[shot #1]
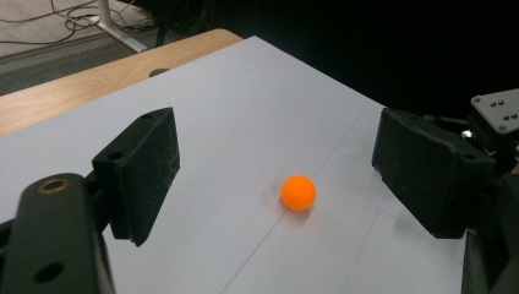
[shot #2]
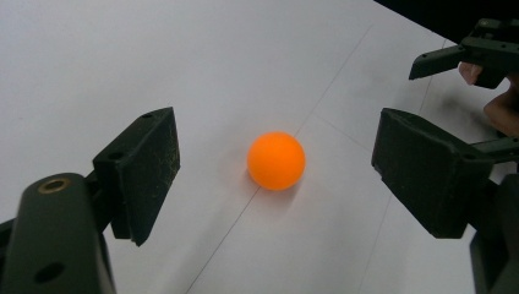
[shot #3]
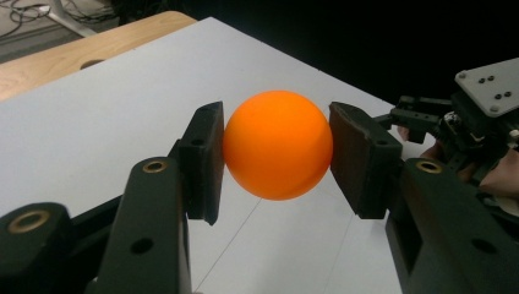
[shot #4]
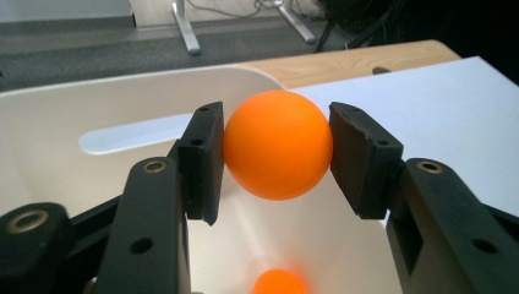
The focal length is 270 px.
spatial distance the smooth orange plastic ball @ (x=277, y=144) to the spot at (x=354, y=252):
9 centimetres
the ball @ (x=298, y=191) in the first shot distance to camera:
29 centimetres
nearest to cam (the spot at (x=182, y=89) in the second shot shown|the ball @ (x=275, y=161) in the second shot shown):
the ball @ (x=275, y=161) in the second shot shown
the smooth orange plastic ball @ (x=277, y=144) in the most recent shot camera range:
10 centimetres
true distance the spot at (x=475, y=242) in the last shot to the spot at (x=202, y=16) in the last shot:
201 centimetres
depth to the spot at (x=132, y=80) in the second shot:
22 centimetres
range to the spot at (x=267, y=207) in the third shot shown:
28 centimetres
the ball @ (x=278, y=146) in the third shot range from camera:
9 centimetres
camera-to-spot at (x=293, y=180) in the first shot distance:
30 centimetres
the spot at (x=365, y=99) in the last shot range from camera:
42 centimetres
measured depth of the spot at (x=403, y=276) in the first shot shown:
29 centimetres
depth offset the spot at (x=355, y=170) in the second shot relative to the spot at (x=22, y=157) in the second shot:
5 centimetres
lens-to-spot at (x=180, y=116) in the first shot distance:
38 centimetres
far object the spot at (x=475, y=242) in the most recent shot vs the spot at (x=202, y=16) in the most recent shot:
the spot at (x=202, y=16) in the most recent shot
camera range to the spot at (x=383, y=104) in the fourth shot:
42 centimetres
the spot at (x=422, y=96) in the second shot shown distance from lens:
29 centimetres
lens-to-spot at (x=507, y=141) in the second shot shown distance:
19 centimetres
